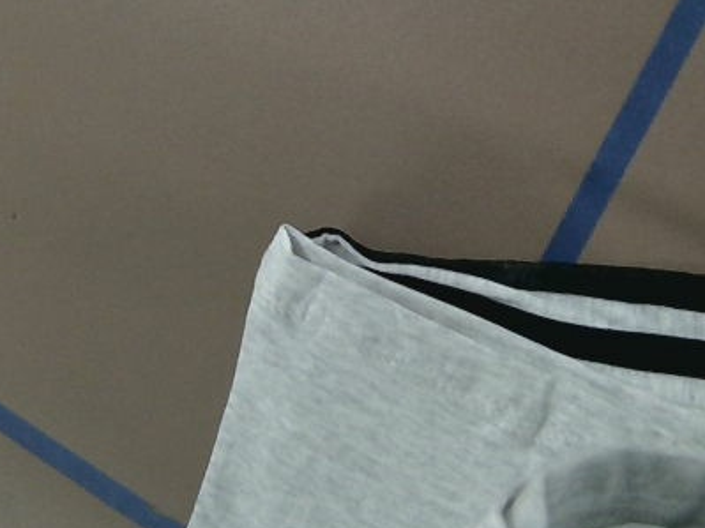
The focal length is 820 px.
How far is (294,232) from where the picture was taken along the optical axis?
252 mm

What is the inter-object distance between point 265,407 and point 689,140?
154 millimetres

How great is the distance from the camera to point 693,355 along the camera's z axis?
0.783ft

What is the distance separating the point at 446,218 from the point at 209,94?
0.309 ft

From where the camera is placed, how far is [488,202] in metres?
0.257

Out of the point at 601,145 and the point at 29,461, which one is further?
the point at 29,461

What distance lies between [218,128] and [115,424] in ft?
0.384

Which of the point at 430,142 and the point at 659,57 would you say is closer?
the point at 659,57

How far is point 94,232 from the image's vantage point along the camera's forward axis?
0.997 ft

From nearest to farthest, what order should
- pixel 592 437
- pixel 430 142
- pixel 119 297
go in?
1. pixel 592 437
2. pixel 430 142
3. pixel 119 297

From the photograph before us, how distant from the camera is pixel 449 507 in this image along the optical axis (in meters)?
0.255

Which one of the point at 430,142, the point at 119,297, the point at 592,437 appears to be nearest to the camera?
the point at 592,437

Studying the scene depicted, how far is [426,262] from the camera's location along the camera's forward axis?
264mm

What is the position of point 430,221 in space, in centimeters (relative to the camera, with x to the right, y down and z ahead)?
(2.5, -1.4, 26.4)

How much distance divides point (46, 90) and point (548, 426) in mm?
215

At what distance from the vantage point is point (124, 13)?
0.292m

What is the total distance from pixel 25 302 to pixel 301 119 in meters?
0.132

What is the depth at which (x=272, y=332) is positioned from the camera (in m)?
0.255

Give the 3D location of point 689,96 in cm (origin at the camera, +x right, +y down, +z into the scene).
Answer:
(9.9, -4.9, 23.6)

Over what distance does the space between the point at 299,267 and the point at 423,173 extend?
52 mm

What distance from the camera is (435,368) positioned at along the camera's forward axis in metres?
0.245

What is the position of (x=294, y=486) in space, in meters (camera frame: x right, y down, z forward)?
(-0.019, 0.073, 0.270)
